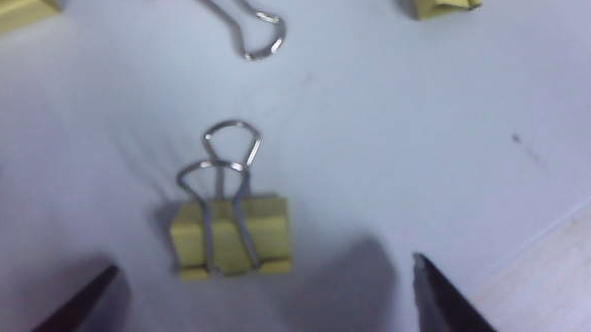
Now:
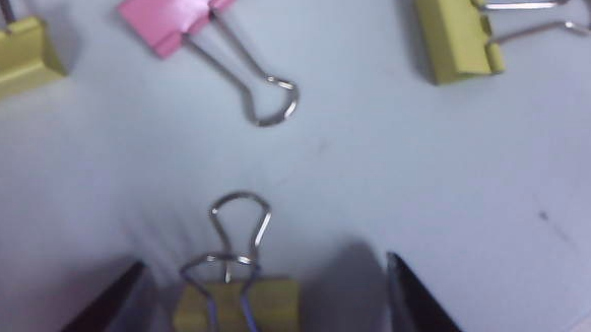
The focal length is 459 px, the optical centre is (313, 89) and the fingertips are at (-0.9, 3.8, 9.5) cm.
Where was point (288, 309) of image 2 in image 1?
[277, 220]
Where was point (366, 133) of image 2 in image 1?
[350, 65]
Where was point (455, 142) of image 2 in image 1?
[434, 73]
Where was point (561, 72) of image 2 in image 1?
[535, 5]
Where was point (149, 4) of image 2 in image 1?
out of view
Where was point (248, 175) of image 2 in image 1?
[238, 105]
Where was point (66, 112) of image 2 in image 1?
[61, 45]
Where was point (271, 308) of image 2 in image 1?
[262, 217]
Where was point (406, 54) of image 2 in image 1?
out of view
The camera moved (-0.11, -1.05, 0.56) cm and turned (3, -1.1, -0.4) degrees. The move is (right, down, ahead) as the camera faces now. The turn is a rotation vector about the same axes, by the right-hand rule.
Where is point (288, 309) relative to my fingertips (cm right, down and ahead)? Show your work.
Match in image 1: (277, 220)
Lens distortion: small
With the camera's turn undone = (277, 220) rotated by (-3, 1.1, 0.4) degrees = (284, 246)
Parallax in y = 246 - 309 = -63 px
Pixels from centre = 246 - 89 = 157 px
Depth = (focal length * move down - pixels from centre * move ahead) / parallax = (459 * (-1.05) - 157 * 0.56) / (-63) = (-481.95 - 87.92) / (-63) = -569.87 / (-63) = 9.0 cm
Right of the camera = (x - centre x) * depth / focal length = (288 - 313) * 9.0 / 459 = -0.5 cm
Down from the camera = (y - centre y) * depth / focal length = (309 - 89) * 9.0 / 459 = 4.3 cm
Offset = (right, down, depth) - fingertips = (-0.5, 4.3, 9.0) - (-0.9, 3.8, 9.5) = (0.4, 0.5, -0.5) cm
Between the fingers? yes
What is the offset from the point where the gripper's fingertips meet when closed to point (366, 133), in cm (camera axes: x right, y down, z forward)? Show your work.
Match in image 1: (350, 65)
Lens distortion: small
With the camera's turn undone = (350, 65) rotated by (-3, 1.1, 0.4) degrees = (359, 89)
Parallax in y = 89 - 133 = -44 px
Pixels from centre = 89 - 89 = 0 px
Depth = (focal length * move down - pixels from centre * move ahead) / parallax = (459 * (-1.05) - 0 * 0.56) / (-44) = (-481.95 - 0) / (-44) = -481.95 / (-44) = 11.0 cm
Right of the camera = (x - centre x) * depth / focal length = (366 - 313) * 11.0 / 459 = 1.3 cm
Down from the camera = (y - centre y) * depth / focal length = (133 - 89) * 11.0 / 459 = 1.1 cm
Offset = (right, down, depth) - fingertips = (1.3, 1.1, 11.0) - (-0.9, 3.8, 9.5) = (2.2, -2.7, 1.5) cm
Between the fingers? no
